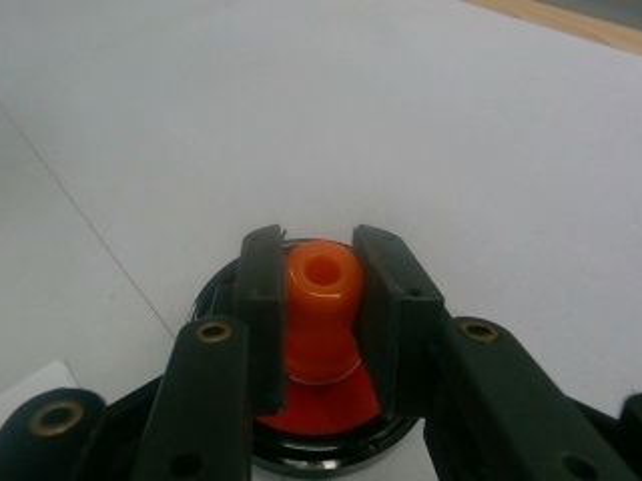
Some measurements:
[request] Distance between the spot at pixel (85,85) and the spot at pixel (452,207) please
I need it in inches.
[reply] ~7.8 inches.
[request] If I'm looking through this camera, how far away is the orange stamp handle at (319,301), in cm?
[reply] ~9.0 centimetres.
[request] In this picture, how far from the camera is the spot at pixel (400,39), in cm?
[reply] ~27.6 centimetres.
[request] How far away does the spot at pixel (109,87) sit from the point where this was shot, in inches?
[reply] ~8.9 inches.
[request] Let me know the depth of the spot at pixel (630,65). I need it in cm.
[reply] ~26.3 centimetres.
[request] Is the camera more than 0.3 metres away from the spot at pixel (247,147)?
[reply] No.
